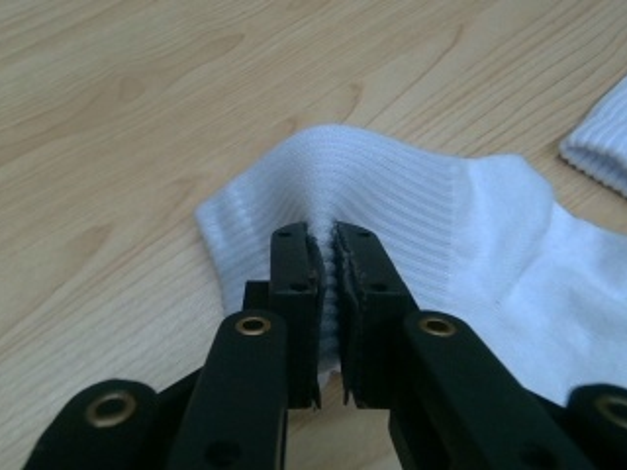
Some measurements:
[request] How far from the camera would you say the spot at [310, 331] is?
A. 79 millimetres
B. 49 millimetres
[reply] A
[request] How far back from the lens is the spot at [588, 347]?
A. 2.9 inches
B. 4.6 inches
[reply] B
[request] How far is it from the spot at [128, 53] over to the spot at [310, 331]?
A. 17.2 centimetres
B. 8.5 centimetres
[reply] A
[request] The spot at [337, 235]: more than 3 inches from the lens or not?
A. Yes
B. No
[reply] A
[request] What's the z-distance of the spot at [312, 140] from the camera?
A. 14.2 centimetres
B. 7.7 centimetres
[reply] A
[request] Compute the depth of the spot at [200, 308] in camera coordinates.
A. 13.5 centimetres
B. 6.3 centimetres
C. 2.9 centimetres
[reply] A
